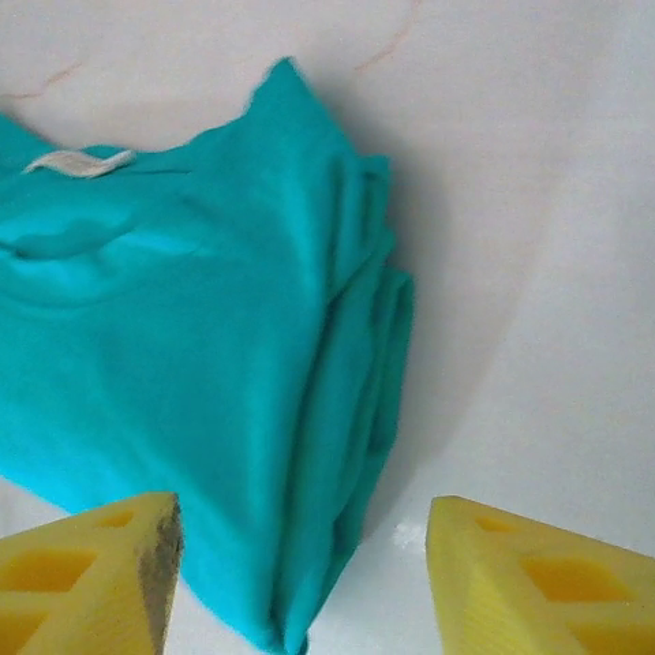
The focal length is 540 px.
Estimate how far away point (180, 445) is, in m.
0.140
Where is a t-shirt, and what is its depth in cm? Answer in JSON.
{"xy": [206, 355], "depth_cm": 14.3}
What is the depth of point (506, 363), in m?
0.140
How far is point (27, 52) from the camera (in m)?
0.235
